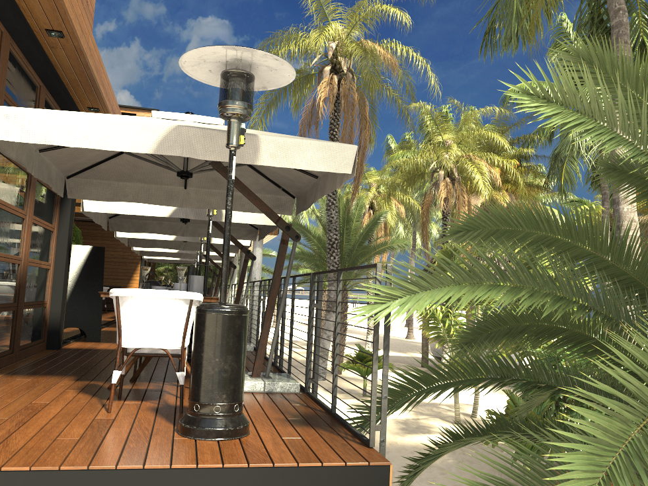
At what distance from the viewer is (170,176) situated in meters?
5.96

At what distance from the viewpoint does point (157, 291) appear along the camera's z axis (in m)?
3.76

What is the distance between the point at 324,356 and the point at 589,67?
1530 cm

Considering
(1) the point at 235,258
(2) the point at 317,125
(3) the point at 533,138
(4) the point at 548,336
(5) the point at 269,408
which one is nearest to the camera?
(5) the point at 269,408

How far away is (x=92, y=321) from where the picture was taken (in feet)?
27.9

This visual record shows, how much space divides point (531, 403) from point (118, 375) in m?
3.45

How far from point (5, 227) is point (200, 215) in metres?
2.37

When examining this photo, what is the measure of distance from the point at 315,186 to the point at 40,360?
3.43m

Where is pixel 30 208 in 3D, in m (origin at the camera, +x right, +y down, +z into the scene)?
(-2.97, -0.35, 5.92)

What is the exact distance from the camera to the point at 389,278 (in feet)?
10.7

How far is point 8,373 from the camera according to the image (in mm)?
5103

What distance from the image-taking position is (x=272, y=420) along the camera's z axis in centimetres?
373

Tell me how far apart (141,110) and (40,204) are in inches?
598

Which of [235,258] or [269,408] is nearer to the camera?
[269,408]

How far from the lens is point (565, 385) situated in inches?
140

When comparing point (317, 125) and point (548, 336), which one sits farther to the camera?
point (317, 125)

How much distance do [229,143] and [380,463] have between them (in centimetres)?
195

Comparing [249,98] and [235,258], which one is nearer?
[249,98]

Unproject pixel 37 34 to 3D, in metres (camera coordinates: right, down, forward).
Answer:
(-2.54, -1.84, 5.16)

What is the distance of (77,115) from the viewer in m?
3.74

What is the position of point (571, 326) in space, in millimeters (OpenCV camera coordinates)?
(1844, 625, 4384)

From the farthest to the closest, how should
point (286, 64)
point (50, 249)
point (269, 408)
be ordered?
point (50, 249)
point (269, 408)
point (286, 64)

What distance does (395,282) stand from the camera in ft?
10.5
